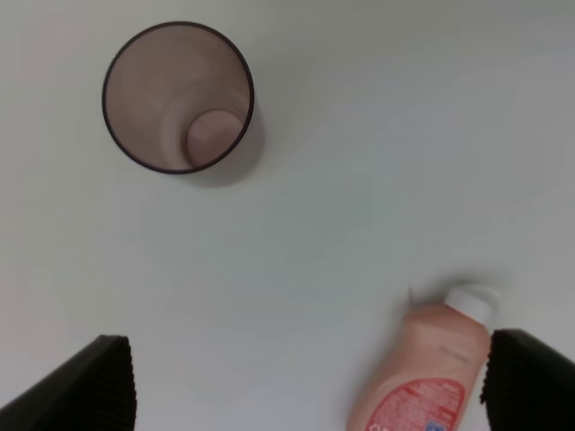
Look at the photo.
Question: I'm teleoperating. How do I nudge the gripper in its own frame to get to the mauve cup?
Answer: 6.7 centimetres left; 2.0 centimetres up; 21.2 centimetres forward

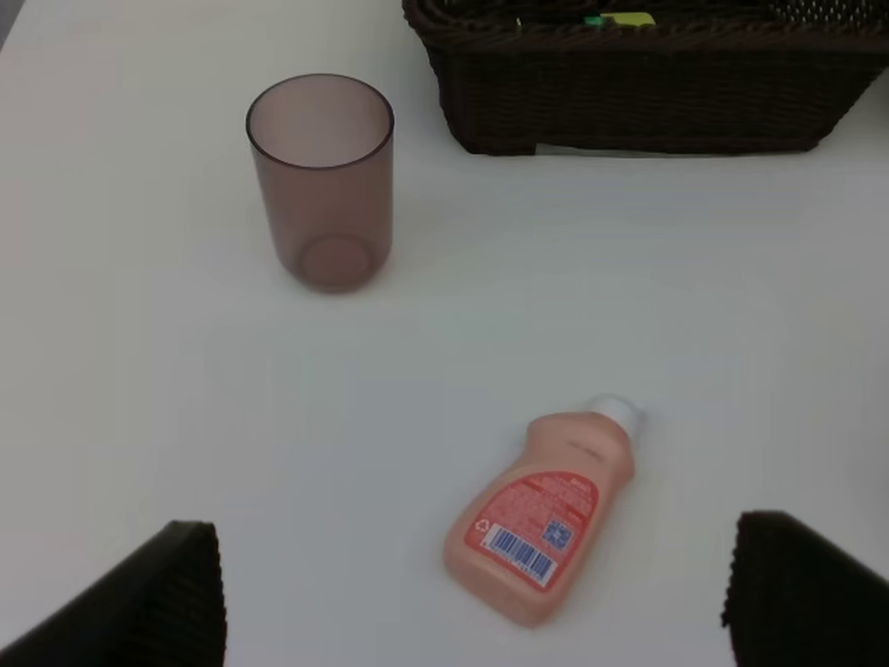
Question: I'm teleoperating. How do I nudge the gripper in its own frame to get to the mauve cup?
Answer: 6.9 centimetres left; 0.4 centimetres up; 34.4 centimetres forward

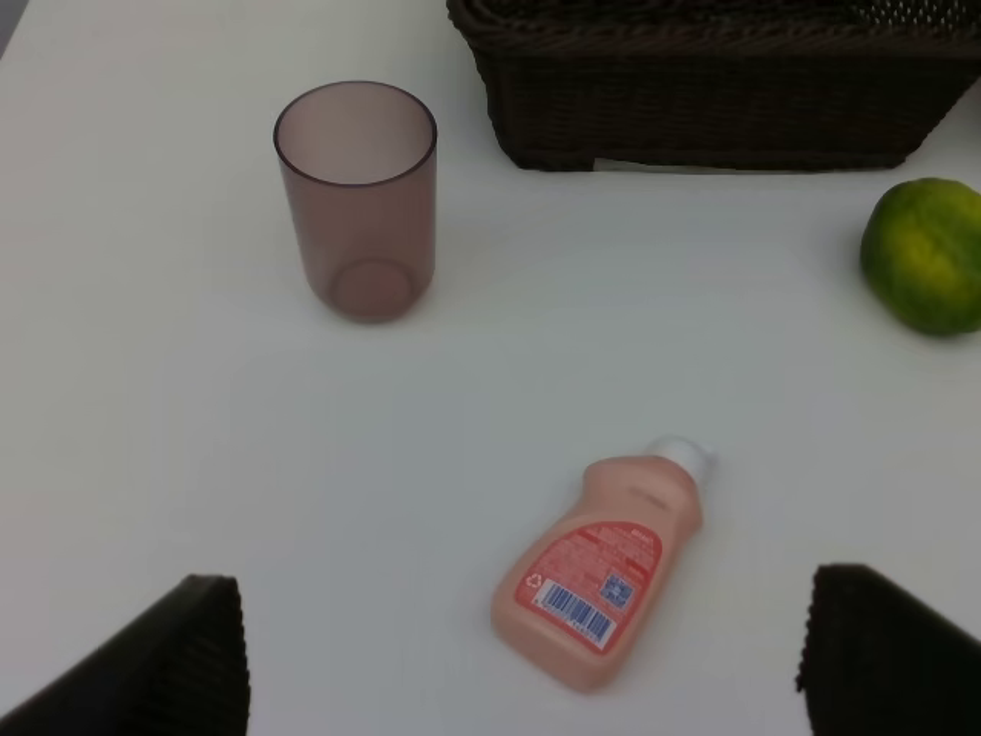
Question: I'm teleoperating. How do I nudge the gripper in its own frame to get to the dark brown basket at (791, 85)?
Answer: 14.7 centimetres right; 2.4 centimetres up; 38.9 centimetres forward

